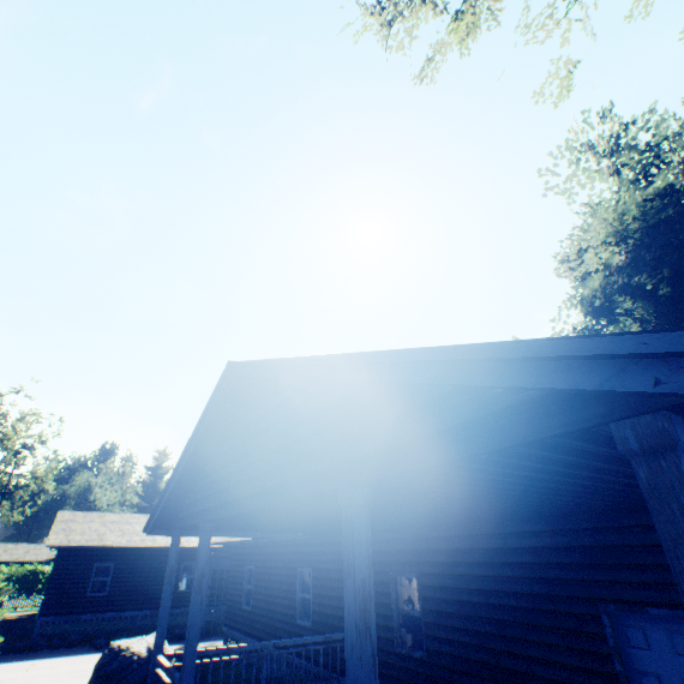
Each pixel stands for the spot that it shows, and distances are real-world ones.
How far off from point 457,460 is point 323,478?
1.83 meters

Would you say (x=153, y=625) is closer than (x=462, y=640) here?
No

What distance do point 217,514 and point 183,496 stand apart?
94.4 inches

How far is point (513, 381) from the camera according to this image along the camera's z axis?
1.92 meters

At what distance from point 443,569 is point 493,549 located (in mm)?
1441

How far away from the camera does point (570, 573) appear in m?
6.41

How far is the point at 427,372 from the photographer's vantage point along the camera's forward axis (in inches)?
95.8

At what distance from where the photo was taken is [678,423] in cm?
185

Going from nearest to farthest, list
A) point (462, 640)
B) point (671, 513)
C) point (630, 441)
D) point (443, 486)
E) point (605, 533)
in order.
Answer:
point (671, 513) → point (630, 441) → point (443, 486) → point (605, 533) → point (462, 640)

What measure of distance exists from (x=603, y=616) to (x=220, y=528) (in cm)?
759

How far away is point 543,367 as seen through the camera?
5.95 feet

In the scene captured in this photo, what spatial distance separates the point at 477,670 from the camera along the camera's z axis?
7.25 metres

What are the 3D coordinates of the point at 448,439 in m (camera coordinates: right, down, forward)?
(0.77, 0.72, 2.83)

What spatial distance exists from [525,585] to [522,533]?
839 millimetres

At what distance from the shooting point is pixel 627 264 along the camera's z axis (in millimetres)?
19215

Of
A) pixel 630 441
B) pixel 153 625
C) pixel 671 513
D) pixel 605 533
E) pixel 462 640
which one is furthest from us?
pixel 153 625

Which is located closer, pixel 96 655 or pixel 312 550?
pixel 312 550

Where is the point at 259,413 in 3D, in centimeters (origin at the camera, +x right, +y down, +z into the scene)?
(-135, 118, 618)

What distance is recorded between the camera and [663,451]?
5.90 ft

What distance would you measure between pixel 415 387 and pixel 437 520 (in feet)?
17.0

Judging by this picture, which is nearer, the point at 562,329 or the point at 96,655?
the point at 96,655

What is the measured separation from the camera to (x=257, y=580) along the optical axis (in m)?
15.6

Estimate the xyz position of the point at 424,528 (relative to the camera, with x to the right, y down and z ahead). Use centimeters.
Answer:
(192, 445, 913)
